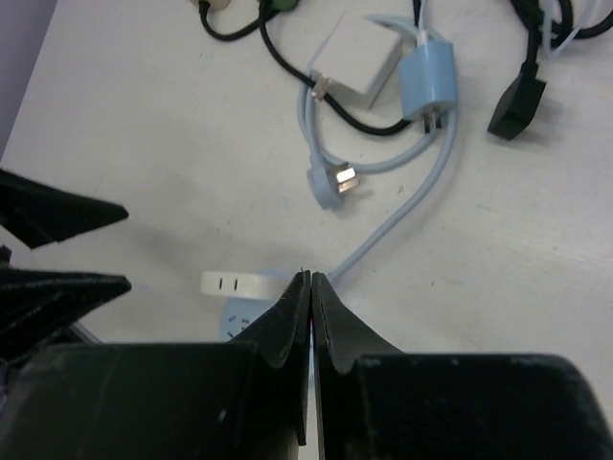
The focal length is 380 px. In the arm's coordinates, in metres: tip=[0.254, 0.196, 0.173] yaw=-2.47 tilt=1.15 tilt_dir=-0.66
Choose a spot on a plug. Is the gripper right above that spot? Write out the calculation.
Plug: at (428, 76)
Where the gripper would land: (406, 298)
Gap right in the picture ≈ 0.035 m
Gap up in the picture ≈ 0.147 m
Picture right, in the arm's axes = (cos(yaw), sin(yaw)) = (cos(-2.47), sin(-2.47)) = (-0.783, -0.622)
Picture up, in the arm's axes = (-sin(yaw), cos(yaw)) = (0.622, -0.783)
Move = gap right × picture right + gap up × picture up = 0.035 × (-0.783, -0.622) + 0.147 × (0.622, -0.783) = (0.064, -0.137) m
Target = tip + move = (0.254, 0.196) + (0.064, -0.137) = (0.318, 0.059) m
Length of the move = √(0.064² + (-0.137)²) = 0.151 m
Lined up (within 0.02 m)? 0.151 ≥ 0.02, so no
